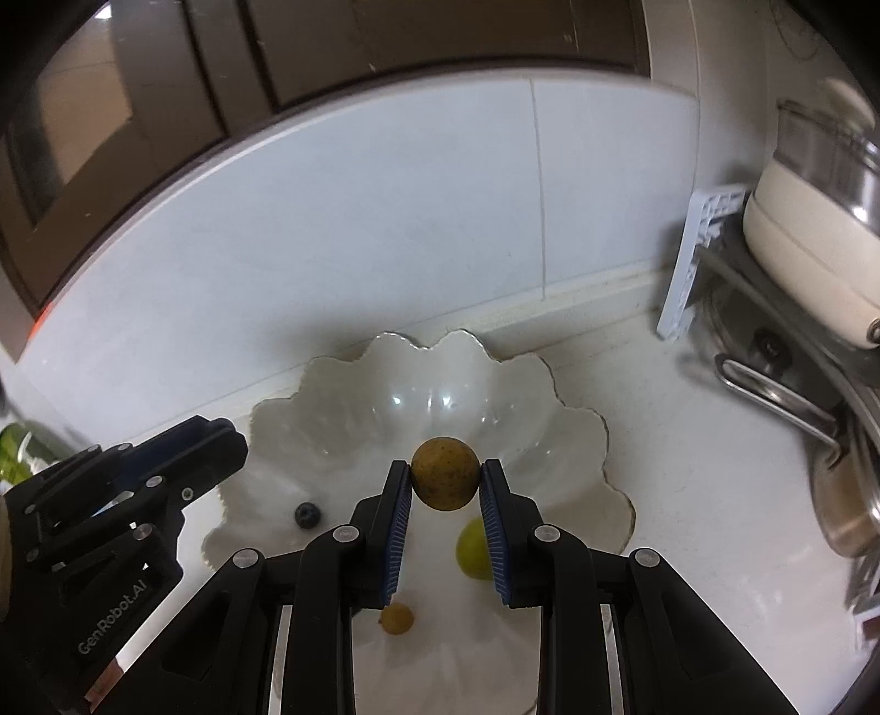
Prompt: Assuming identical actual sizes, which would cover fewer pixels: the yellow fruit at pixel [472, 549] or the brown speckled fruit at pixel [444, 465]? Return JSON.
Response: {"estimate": "the yellow fruit"}

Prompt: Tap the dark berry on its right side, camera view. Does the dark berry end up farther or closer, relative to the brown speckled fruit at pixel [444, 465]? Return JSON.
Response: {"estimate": "farther"}

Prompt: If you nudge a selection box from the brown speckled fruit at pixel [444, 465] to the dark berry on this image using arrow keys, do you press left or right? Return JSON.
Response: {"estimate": "left"}

